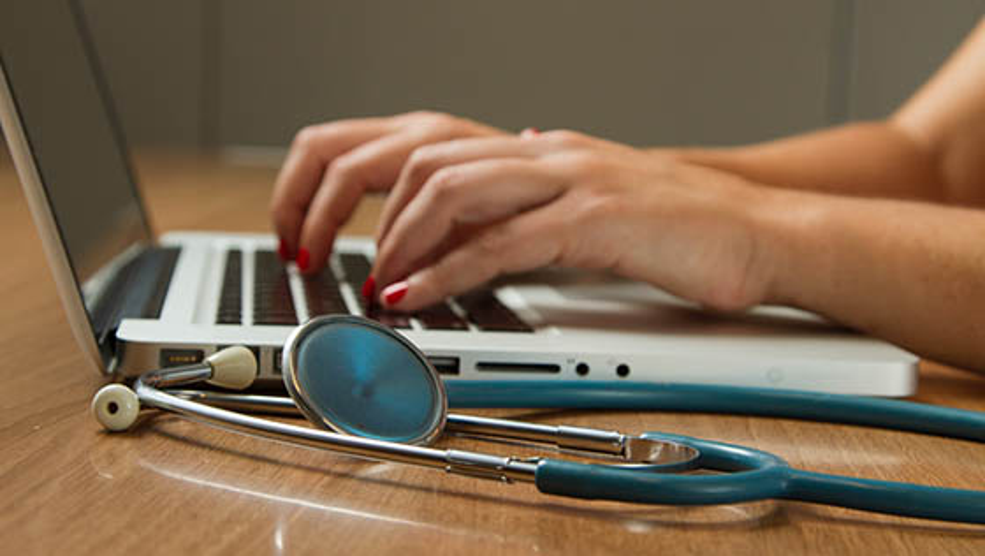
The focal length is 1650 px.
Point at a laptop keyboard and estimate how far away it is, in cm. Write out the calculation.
Position in the image: (336, 303)
Edge pixels: (224, 282), (530, 328)
Apparent size = √((530 − 224)² + (328 − 282)²) = 309 px
Actual size ≈ 10.3 cm
Distance from the camera = focal length × actual size ÷ apparent size = 1650 × 10.3 ÷ 309 = 55.0 cm
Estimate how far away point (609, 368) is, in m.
0.468
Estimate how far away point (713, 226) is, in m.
0.538
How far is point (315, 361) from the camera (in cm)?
40.3
